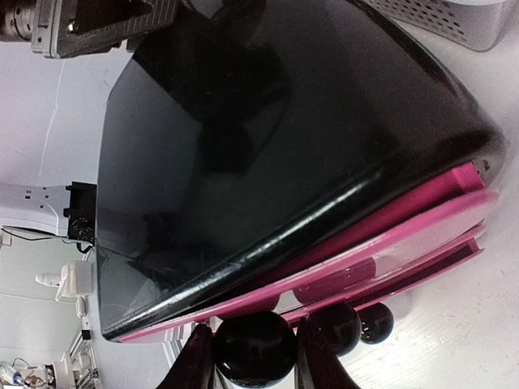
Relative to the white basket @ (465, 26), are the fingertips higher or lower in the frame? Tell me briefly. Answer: In the frame, the fingertips appear lower than the white basket @ (465, 26).
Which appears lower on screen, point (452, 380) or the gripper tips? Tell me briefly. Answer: Point (452, 380) is lower in the camera image.
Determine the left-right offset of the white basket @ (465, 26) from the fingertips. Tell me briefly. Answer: It's 0.160 m right.
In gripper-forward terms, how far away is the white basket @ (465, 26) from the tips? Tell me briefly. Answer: Roughly 0.120 m.
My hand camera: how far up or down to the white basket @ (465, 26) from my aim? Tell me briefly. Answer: Should be 0.141 m up.
